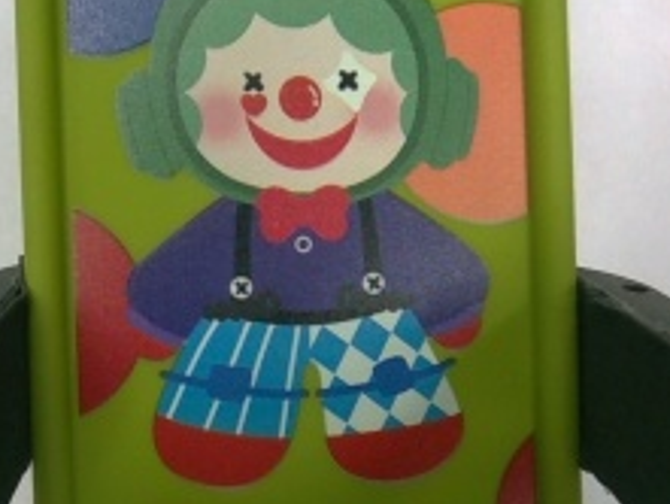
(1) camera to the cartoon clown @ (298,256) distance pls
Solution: 8.1 cm.
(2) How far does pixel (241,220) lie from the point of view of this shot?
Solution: 8.0 cm.
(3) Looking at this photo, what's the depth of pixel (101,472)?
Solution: 7.8 cm.
